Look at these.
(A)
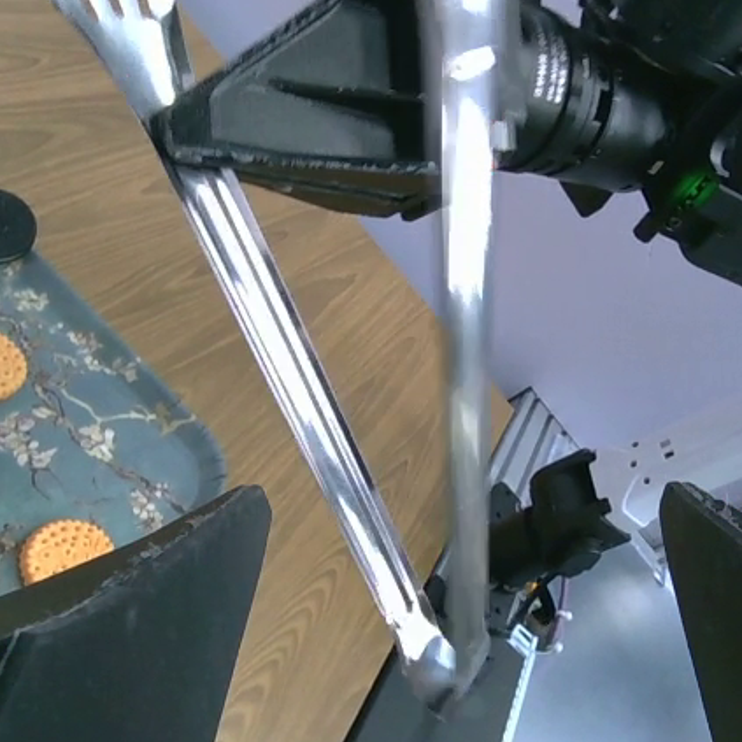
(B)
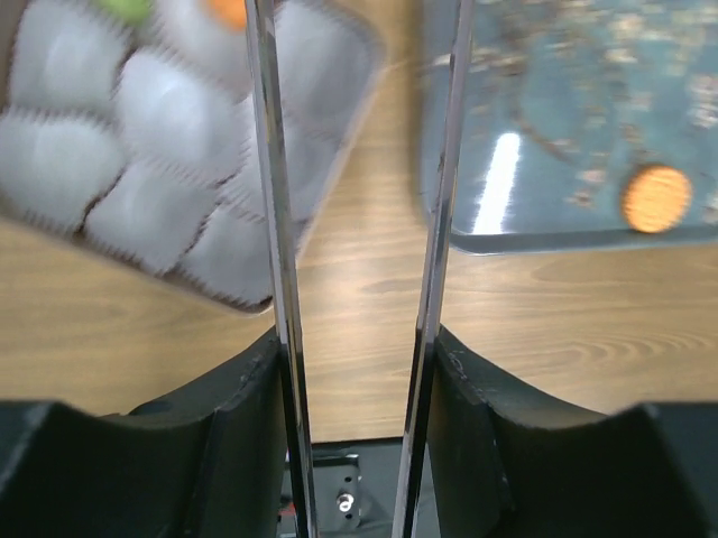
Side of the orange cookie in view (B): right.
